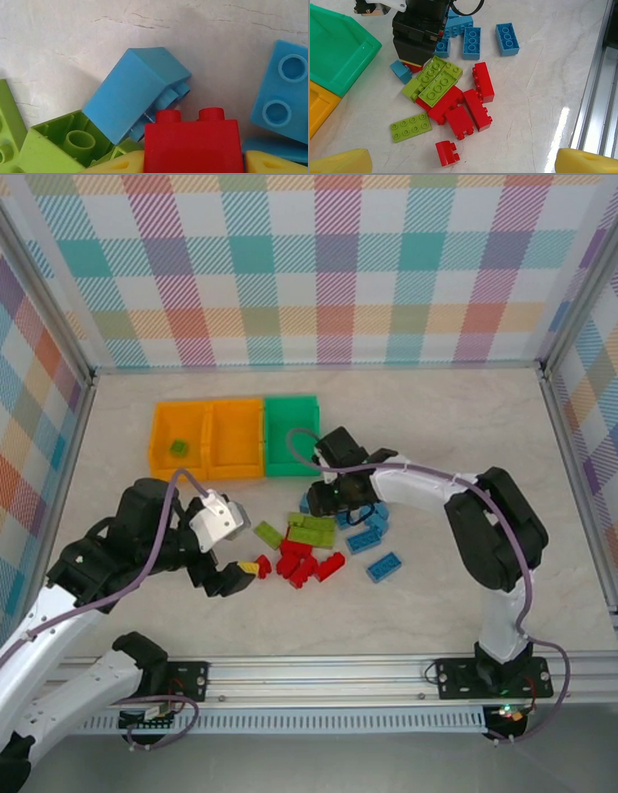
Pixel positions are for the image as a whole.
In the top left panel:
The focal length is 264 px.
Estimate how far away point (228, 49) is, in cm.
11.4
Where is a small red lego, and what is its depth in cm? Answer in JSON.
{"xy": [193, 153], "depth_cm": 8.1}
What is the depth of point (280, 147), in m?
0.101
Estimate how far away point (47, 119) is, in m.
0.144
